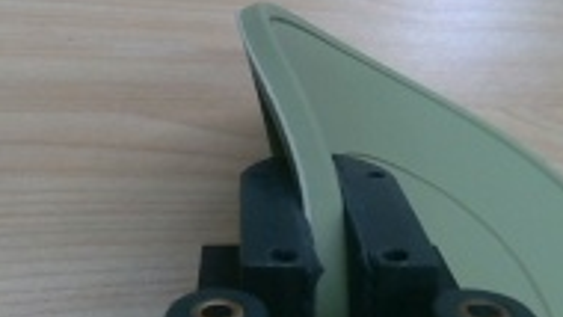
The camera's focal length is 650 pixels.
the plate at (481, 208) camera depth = 17.8 cm
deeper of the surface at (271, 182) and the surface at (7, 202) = the surface at (7, 202)
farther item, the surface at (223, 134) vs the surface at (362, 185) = the surface at (223, 134)
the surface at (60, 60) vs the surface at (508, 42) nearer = the surface at (60, 60)
